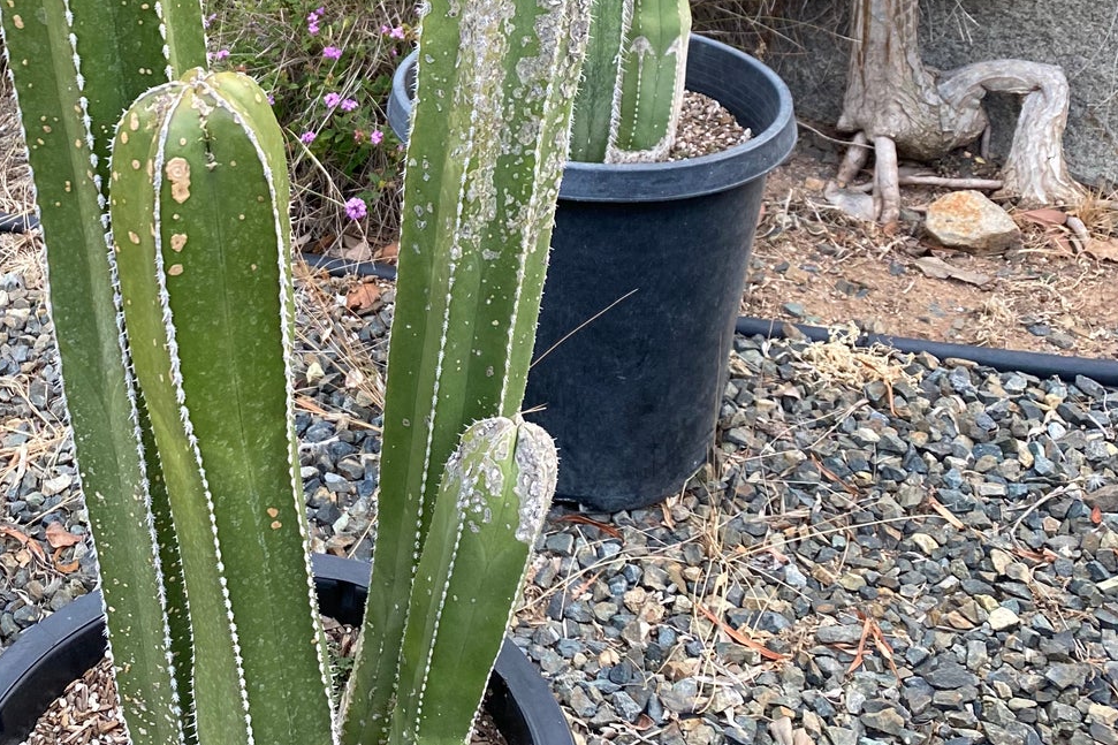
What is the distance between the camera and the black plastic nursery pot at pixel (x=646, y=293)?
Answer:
Approximately 1.98 m.
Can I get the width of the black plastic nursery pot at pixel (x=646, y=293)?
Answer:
Approximately 0.42 m.
